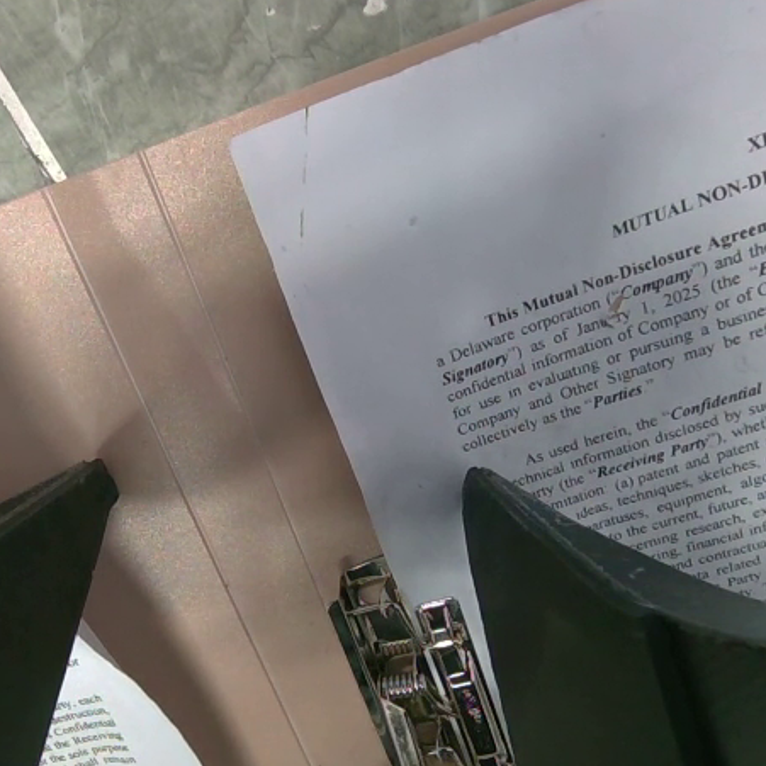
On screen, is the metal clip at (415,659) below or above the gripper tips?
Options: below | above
below
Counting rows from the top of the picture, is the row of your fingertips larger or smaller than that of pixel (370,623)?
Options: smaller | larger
smaller
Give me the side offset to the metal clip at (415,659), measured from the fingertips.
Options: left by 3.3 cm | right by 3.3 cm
right by 3.3 cm
